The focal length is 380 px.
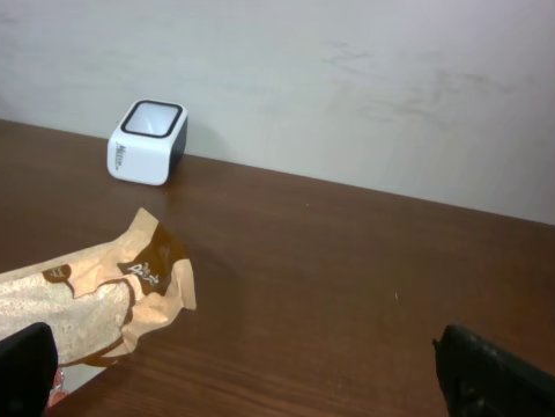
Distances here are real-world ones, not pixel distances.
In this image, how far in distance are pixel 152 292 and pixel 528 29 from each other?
0.565m

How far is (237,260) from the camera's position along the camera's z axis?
0.407 meters

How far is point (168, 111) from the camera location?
1.817 feet

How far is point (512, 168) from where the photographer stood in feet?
1.961

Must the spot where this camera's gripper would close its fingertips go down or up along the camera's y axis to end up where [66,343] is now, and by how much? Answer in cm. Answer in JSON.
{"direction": "down", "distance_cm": 6.2}

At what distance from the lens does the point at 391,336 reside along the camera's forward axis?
349mm

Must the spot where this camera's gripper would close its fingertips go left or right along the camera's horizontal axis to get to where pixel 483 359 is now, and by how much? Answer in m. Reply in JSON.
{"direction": "right", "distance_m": 0.051}

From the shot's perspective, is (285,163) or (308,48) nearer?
(308,48)

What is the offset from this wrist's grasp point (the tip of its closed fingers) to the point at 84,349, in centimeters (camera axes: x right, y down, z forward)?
(-12.8, 6.6, 16.0)

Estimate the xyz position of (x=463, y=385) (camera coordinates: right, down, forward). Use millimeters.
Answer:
(41, 39, 88)

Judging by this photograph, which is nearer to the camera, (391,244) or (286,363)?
(286,363)

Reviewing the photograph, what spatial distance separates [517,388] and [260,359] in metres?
0.250

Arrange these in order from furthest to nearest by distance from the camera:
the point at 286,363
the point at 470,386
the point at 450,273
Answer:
the point at 450,273 → the point at 286,363 → the point at 470,386

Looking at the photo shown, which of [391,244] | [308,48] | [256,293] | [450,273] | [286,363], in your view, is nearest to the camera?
[286,363]

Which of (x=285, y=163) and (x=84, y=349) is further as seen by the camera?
(x=285, y=163)

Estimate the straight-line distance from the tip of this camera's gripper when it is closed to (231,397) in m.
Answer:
0.199

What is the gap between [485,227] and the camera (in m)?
0.576

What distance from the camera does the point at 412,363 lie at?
32.6cm

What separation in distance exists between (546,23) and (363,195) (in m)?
0.314

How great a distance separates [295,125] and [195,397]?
1.452ft

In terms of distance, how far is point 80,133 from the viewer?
2.119ft

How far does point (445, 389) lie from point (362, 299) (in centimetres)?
29.9

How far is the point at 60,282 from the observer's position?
313 millimetres

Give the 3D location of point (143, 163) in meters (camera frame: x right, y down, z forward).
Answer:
(-0.186, -0.062, 0.505)

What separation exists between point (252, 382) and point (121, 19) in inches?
21.77

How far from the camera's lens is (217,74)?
0.580m

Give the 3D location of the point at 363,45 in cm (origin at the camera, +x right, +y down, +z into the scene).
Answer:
(12.1, -23.0, 54.2)
